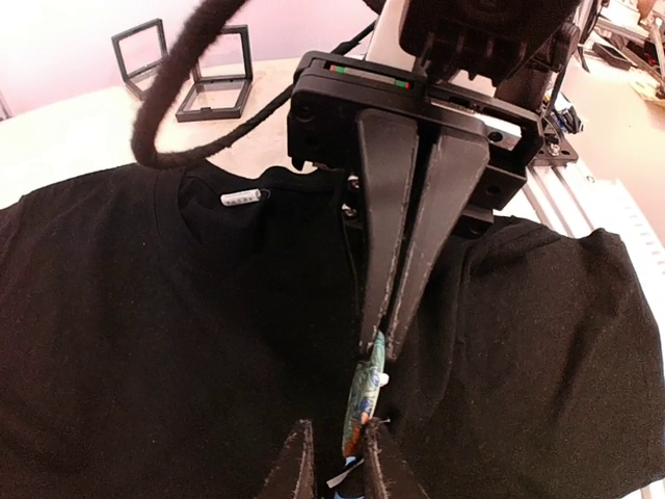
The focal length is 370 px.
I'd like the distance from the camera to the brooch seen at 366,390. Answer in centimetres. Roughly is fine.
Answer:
Around 10 centimetres.
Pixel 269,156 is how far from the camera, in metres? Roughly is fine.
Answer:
Around 0.30 metres.
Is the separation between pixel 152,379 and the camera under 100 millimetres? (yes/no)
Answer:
No.
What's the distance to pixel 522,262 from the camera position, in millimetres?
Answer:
Around 232 millimetres.
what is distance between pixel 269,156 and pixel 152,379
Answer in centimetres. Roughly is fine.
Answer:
Around 20 centimetres.
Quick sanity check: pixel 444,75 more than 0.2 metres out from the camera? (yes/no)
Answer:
No.
